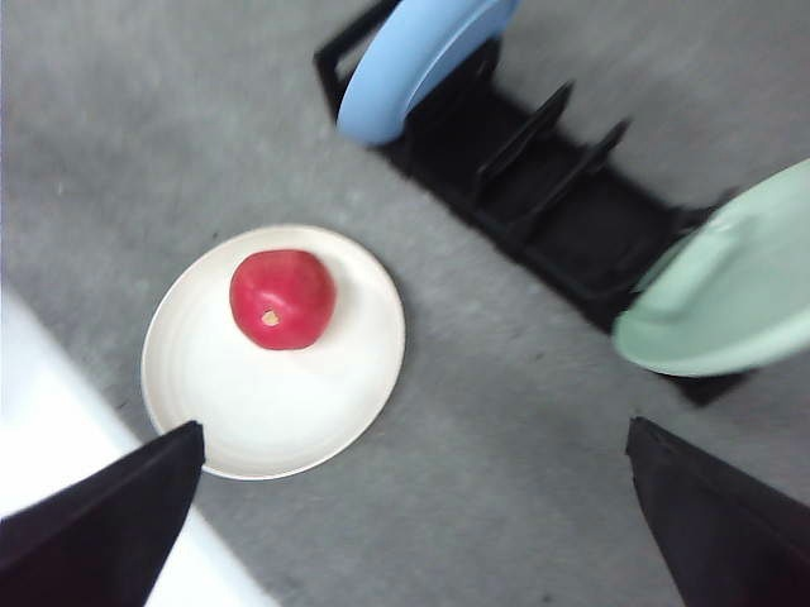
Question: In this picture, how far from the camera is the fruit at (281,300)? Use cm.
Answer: 39.2 cm

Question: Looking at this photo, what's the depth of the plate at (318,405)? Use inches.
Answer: 17.3 in

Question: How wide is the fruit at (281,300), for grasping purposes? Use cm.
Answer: 7.4 cm

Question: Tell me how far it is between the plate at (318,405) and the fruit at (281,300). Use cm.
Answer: 9.5 cm

